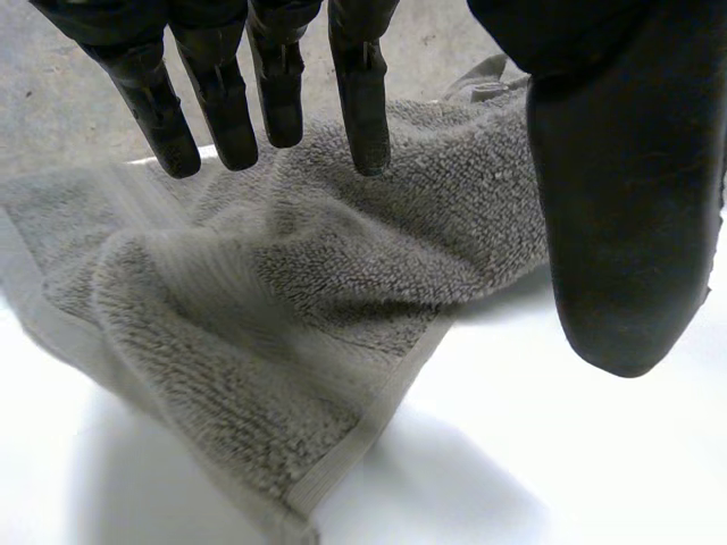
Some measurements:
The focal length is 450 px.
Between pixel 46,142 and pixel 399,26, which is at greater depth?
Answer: pixel 399,26
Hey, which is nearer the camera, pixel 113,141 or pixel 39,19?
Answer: pixel 39,19
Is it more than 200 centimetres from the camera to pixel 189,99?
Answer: nope
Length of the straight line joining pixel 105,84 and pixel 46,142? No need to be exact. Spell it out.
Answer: ten centimetres
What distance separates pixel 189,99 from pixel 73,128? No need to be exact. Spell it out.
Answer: fifteen centimetres
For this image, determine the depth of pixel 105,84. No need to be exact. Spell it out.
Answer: fifty-seven centimetres
